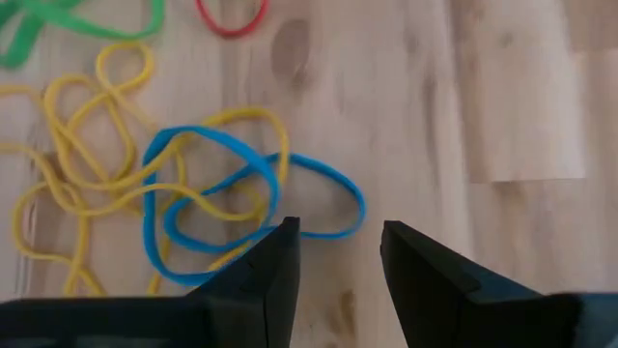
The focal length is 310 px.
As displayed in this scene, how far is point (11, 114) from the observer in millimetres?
136

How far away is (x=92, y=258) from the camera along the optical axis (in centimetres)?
12.5

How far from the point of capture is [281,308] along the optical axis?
72mm

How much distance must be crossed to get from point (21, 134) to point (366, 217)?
15.1cm

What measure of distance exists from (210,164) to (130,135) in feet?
0.121

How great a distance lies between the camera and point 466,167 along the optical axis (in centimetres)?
11.8

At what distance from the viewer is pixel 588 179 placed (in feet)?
0.373

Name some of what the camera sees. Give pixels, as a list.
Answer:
- blue band (273, 198)

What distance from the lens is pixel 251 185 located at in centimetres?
12.3

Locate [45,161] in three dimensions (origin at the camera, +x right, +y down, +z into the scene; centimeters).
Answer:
(-11.4, -0.6, 13.1)

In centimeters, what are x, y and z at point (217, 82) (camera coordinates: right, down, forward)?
(-4.1, -3.9, 13.0)

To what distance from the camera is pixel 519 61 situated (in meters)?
0.121

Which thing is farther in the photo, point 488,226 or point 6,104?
point 6,104

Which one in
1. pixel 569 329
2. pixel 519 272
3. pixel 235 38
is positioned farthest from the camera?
pixel 235 38

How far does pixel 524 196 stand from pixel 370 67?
7.6cm

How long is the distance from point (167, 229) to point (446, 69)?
0.126 m

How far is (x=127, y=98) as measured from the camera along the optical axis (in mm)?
132

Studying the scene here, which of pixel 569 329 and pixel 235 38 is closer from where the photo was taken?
pixel 569 329
